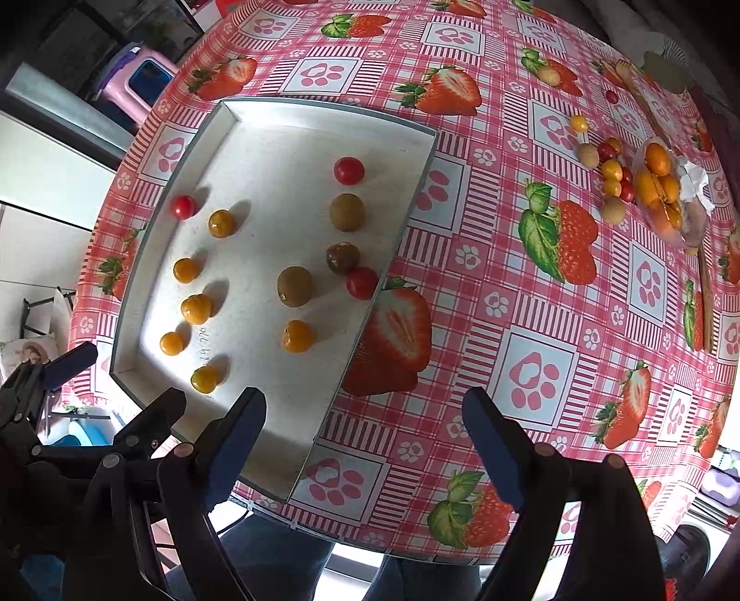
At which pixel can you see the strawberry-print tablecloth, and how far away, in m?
(546, 296), 0.186 m

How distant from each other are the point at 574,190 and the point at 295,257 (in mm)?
250

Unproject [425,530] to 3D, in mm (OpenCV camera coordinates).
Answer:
(52, 181, 185)

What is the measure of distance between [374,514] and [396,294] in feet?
0.586

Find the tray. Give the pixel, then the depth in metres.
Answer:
(324,111), 0.183 metres

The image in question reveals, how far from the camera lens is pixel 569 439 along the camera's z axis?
0.581 ft

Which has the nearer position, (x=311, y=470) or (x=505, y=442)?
(x=505, y=442)

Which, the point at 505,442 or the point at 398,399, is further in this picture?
the point at 398,399

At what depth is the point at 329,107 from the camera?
0.178m

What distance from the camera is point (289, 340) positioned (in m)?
0.182

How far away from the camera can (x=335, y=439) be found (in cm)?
19.9

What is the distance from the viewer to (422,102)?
0.202 metres

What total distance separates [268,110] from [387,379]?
250 millimetres

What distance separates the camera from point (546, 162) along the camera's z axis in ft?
0.617

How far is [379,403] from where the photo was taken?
197 millimetres

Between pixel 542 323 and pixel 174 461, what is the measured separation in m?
0.232

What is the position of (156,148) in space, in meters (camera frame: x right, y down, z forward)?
(-0.219, -0.177, 0.202)

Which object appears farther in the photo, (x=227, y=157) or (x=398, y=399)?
(x=227, y=157)

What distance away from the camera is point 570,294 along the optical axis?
18.4cm
